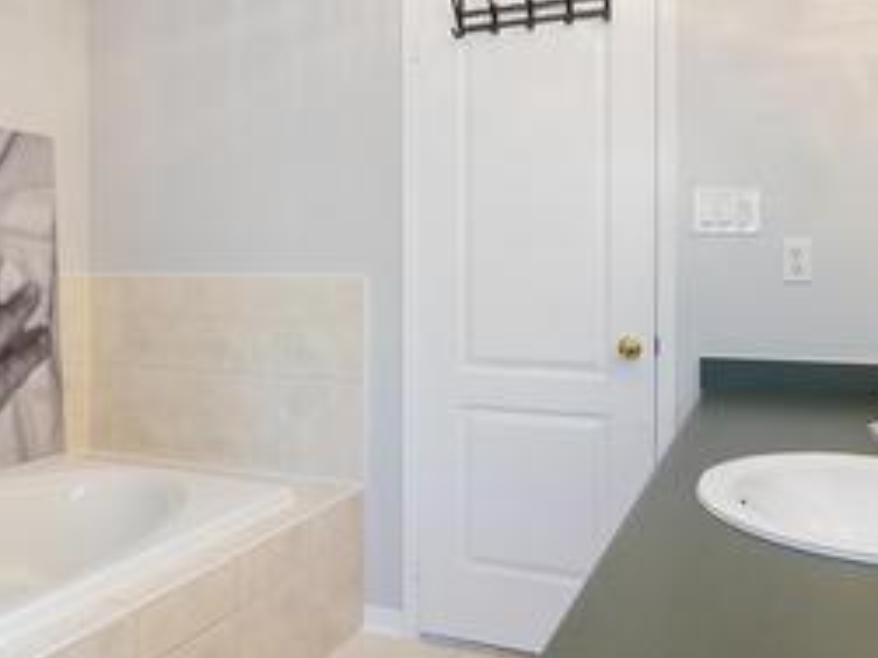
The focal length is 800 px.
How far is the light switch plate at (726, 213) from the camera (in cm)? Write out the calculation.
Edge pixels: (691, 211), (761, 211)
Actual size ≈ 18.8 cm
Size in pixels = 761 − 691 = 70 px
Depth = focal length × actual size / size in pixels = 800 × 18.8 / 70 = 214.9 cm
